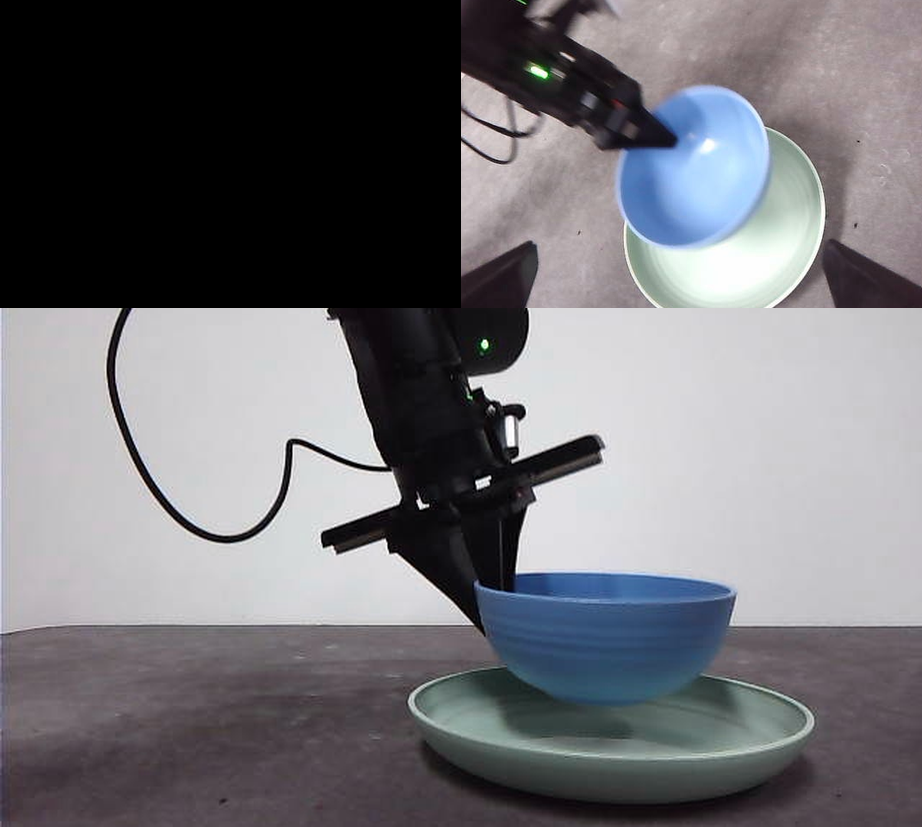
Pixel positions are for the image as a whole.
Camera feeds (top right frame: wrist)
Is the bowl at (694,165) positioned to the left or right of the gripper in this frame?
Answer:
Right
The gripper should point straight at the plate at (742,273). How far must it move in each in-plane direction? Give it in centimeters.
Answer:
Right by 5.6 centimeters, then down by 15.1 centimeters
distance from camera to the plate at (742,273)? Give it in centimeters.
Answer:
35.1 centimeters
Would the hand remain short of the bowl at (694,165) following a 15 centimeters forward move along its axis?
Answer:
Yes
